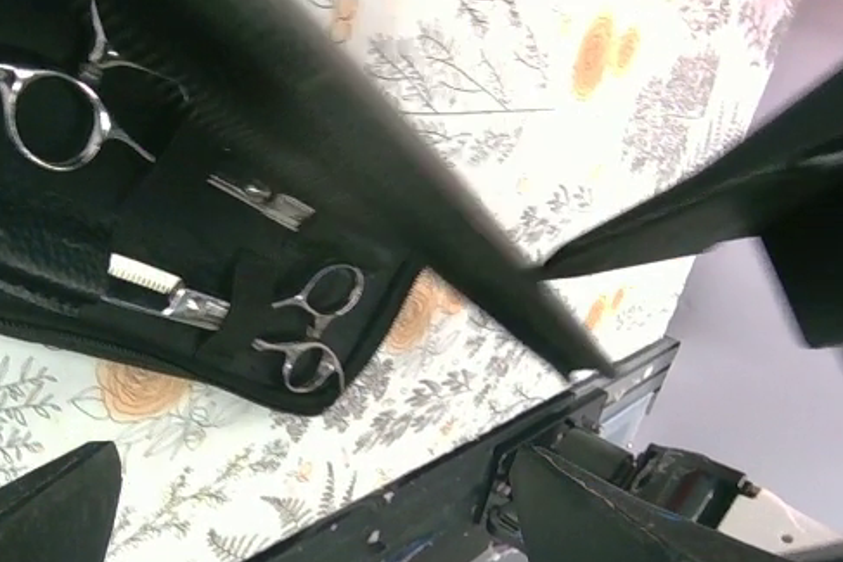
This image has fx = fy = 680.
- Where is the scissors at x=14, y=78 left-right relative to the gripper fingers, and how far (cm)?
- Left by 6.7 centimetres.
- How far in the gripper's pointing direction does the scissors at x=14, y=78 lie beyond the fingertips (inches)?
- About 2.5 inches.
